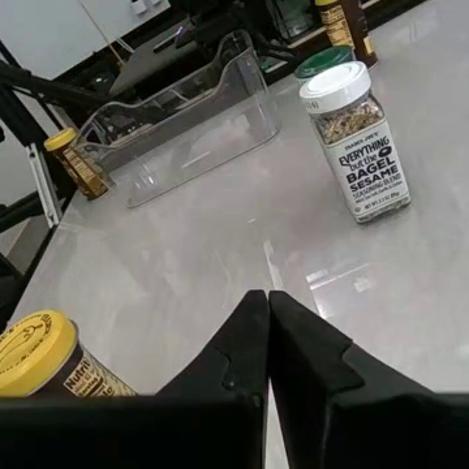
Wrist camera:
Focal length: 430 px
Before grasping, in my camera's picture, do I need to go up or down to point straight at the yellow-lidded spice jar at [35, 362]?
Down.
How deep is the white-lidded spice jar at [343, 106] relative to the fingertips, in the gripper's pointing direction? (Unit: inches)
Approximately 6.9 in.
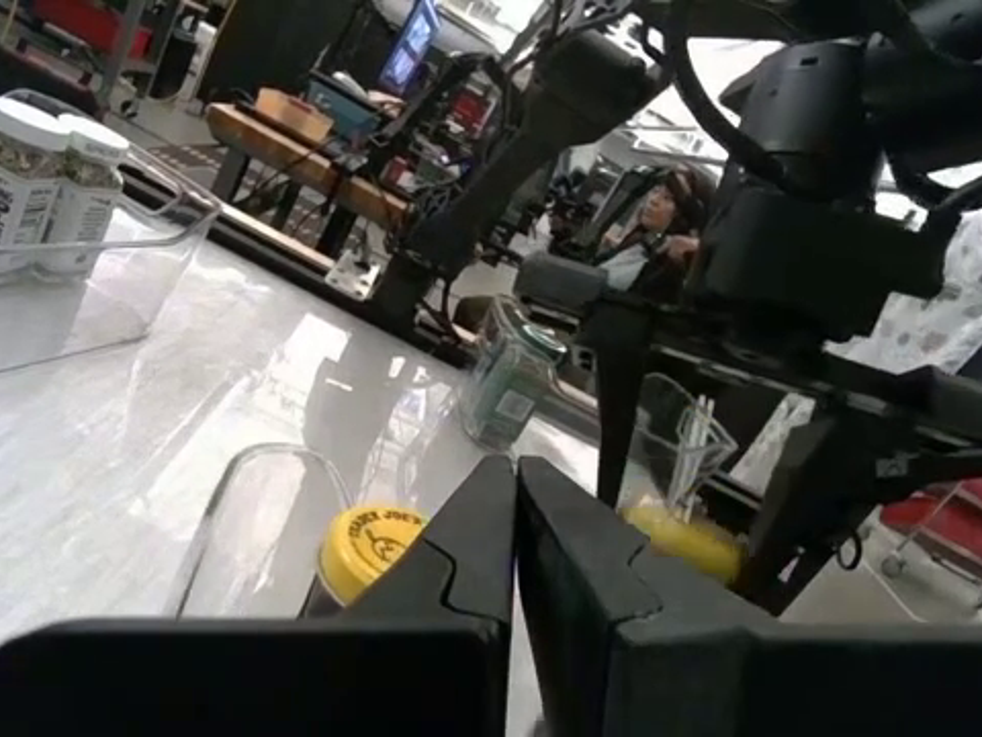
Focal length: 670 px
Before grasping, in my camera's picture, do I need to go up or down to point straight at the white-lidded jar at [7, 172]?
Up.
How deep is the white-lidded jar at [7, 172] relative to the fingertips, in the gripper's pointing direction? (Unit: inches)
Approximately 12.7 in.
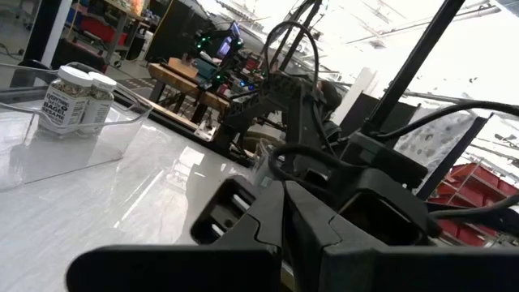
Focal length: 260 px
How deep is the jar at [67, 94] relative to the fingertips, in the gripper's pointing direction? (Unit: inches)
Approximately 12.3 in.
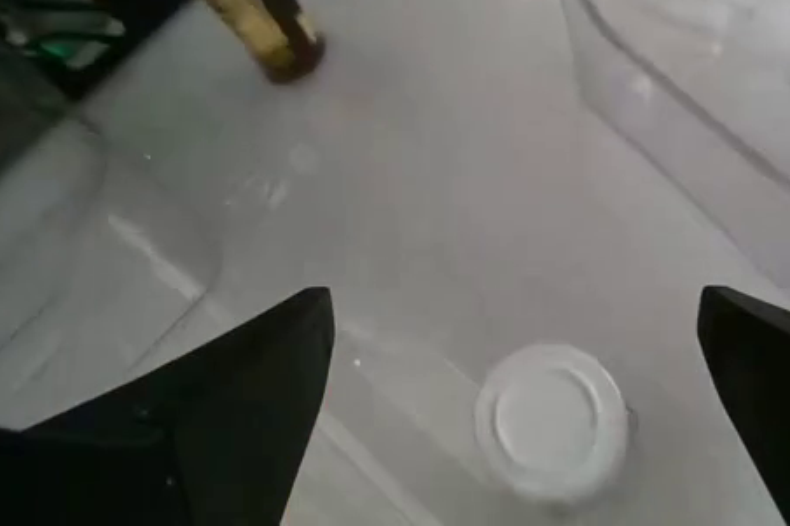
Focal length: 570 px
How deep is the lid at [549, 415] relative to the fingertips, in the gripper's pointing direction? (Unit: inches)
Approximately 1.4 in.
